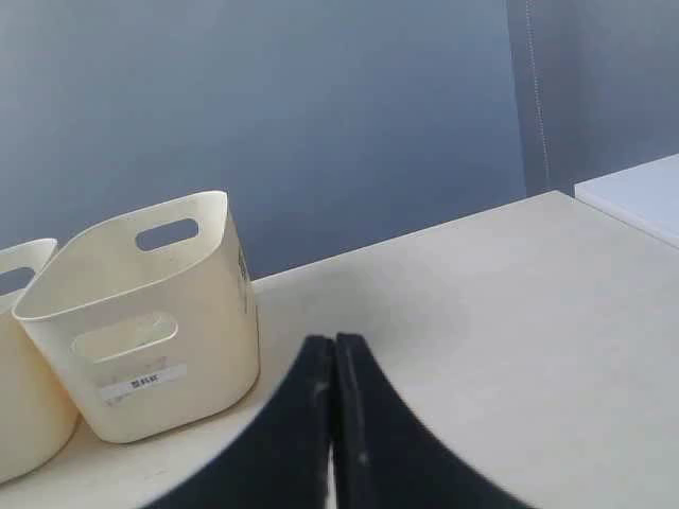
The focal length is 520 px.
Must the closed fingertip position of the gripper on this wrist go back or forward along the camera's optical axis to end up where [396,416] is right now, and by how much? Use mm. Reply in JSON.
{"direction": "back", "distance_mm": 37}

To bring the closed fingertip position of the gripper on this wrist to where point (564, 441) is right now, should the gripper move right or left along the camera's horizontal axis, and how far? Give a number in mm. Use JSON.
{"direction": "right", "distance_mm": 148}

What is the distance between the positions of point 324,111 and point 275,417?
89.7cm

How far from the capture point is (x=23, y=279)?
0.948 metres

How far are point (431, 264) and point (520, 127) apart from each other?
0.536 metres

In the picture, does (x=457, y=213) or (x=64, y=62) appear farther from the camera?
(x=457, y=213)

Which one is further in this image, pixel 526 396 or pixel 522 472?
pixel 526 396

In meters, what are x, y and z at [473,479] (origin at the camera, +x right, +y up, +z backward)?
(0.017, -0.031, -0.066)

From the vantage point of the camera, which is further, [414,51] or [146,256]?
[414,51]

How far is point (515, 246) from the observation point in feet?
1.938

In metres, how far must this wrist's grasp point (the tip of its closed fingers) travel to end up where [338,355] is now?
0.018

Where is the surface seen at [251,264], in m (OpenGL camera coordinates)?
(-0.169, -0.062, -1.026)

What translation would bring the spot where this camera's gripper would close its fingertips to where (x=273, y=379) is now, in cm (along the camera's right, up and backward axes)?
(-5.9, -10.3, -36.4)

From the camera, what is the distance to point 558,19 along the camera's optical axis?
0.857 metres

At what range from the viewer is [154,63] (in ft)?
2.862

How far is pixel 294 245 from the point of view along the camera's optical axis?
1.026 meters

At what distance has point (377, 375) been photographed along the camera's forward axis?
9.7 cm

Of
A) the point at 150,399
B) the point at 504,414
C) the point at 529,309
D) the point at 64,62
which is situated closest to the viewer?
the point at 504,414

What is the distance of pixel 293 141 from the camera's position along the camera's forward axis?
3.130 ft

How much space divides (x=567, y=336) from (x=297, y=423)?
1.338 feet

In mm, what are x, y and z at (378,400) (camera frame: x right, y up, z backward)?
(7, -28, -87)

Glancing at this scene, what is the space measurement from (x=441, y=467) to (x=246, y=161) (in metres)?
0.919

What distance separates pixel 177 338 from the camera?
1.365 ft

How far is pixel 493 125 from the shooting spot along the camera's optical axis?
1000 millimetres

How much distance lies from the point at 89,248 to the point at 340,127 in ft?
1.675

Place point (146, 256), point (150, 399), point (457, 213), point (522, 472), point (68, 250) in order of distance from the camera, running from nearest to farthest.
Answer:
1. point (522, 472)
2. point (150, 399)
3. point (68, 250)
4. point (146, 256)
5. point (457, 213)

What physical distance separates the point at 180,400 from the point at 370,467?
0.411 metres
